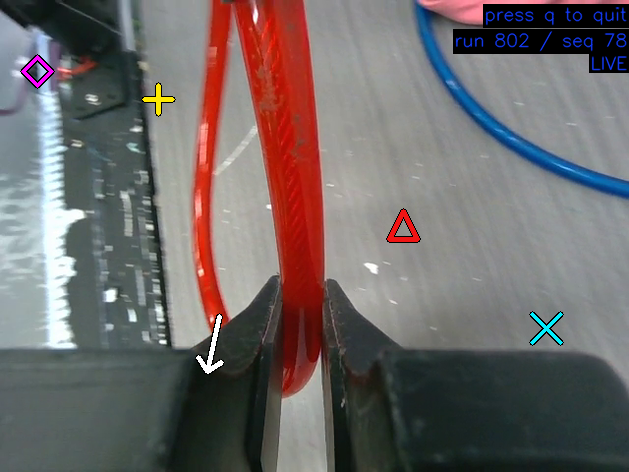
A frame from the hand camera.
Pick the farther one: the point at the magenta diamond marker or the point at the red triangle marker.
The point at the magenta diamond marker.
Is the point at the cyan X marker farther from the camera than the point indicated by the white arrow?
Yep.
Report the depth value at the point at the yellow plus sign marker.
415 millimeters.
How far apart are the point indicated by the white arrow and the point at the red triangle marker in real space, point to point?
297 millimeters.
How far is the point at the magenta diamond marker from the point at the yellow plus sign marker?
185 millimeters.
